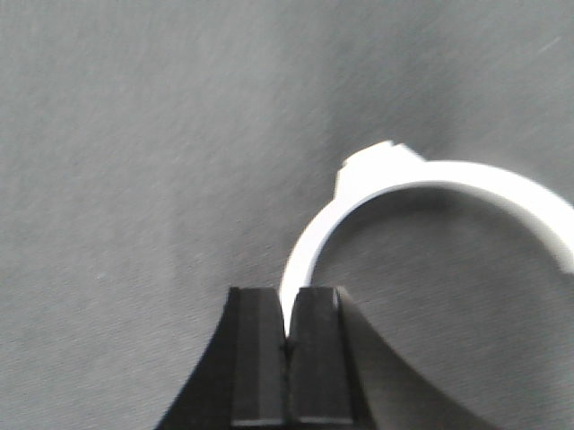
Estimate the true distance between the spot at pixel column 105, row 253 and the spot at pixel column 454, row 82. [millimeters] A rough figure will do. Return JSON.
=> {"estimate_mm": 175}
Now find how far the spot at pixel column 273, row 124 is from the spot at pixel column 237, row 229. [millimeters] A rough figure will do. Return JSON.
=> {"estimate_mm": 51}
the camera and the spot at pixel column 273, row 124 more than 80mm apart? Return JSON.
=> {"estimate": true}
